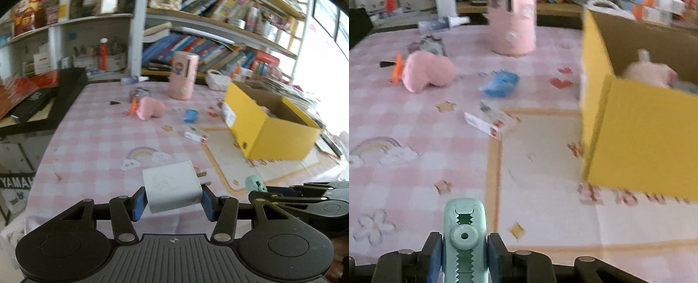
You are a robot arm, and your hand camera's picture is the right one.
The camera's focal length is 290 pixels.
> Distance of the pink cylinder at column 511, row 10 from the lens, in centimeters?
45.5 centimetres
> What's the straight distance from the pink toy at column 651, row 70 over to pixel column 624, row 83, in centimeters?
15.6 centimetres
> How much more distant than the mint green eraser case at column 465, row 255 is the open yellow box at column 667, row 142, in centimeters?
11.9 centimetres
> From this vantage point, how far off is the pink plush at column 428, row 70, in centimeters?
39.6 centimetres
